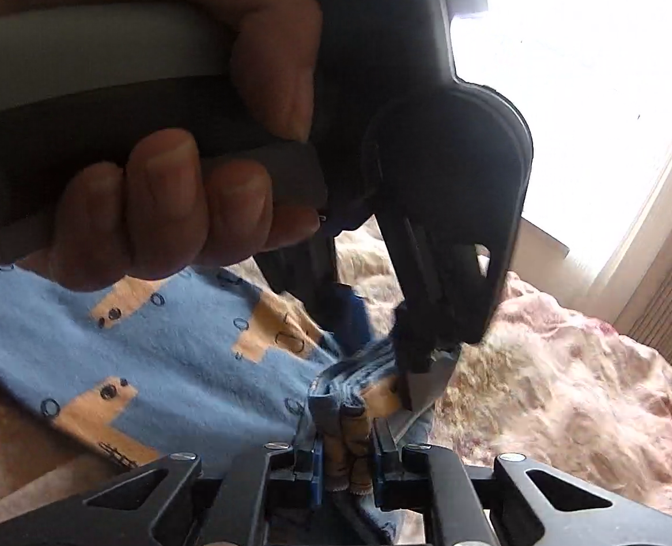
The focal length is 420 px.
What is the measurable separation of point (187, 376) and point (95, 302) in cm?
6.4

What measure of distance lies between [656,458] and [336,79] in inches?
14.48

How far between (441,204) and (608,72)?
2.547m

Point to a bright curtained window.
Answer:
[591,101]

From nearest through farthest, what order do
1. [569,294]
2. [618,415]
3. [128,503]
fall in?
[128,503] → [618,415] → [569,294]

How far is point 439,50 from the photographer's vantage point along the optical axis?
0.093 metres

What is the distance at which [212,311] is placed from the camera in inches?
9.24

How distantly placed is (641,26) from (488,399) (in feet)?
8.715

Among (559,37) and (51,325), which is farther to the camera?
(559,37)

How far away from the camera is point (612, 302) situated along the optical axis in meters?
1.362

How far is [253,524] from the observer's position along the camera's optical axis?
6.0 cm

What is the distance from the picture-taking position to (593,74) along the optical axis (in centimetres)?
192.8

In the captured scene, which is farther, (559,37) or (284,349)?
(559,37)

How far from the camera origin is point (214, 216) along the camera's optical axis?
8.7cm

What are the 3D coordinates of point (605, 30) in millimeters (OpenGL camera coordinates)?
(1483, 1433, -1839)

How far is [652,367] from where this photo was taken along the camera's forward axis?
0.419 m

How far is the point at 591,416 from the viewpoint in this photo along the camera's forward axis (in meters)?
0.277

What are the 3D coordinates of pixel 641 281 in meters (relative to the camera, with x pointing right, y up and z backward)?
(1.100, 0.001, -1.301)
